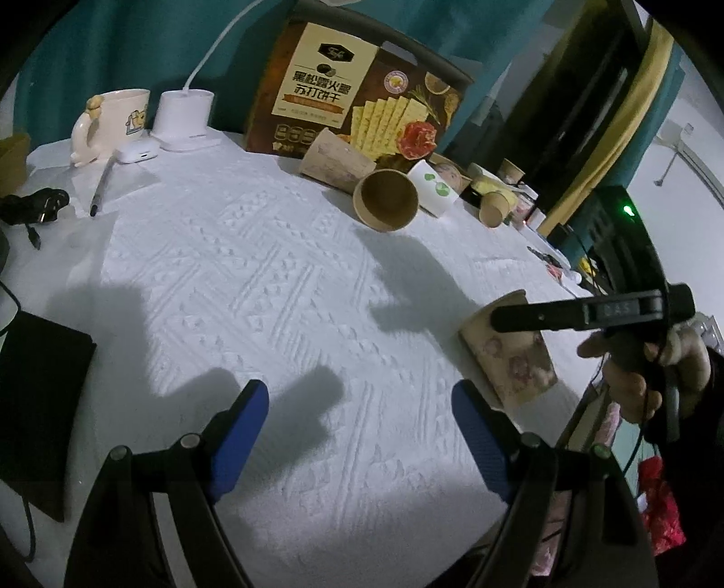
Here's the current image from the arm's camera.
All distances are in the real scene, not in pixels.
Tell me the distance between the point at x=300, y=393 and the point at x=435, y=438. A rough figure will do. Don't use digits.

nine centimetres

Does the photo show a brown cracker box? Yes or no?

yes

